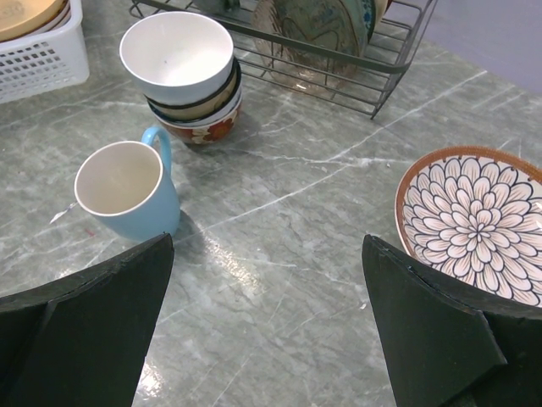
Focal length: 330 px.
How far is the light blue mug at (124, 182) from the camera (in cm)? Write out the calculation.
Actual span: about 9.8 cm
Edges: (118, 143), (133, 240)
Apparent span = sqrt((133 - 118)^2 + (240 - 143)^2) = 98 px
Distance = focal length * actual span / apparent span = 330 * 9.8 / 98 = 33.0 cm
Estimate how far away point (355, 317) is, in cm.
34.6
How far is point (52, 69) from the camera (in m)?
0.461
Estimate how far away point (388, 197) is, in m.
0.413
